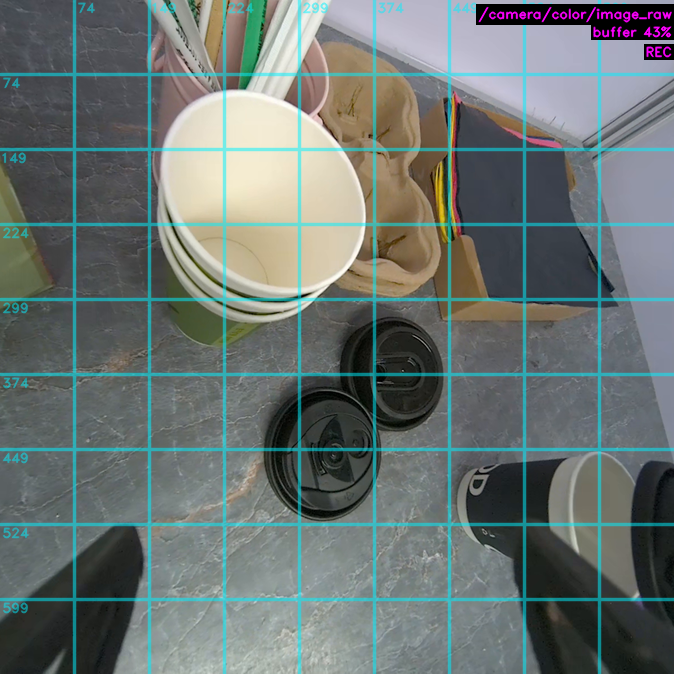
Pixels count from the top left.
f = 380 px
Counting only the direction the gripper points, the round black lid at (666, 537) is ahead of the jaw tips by 7.2 cm.
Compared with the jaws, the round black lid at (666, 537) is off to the right.
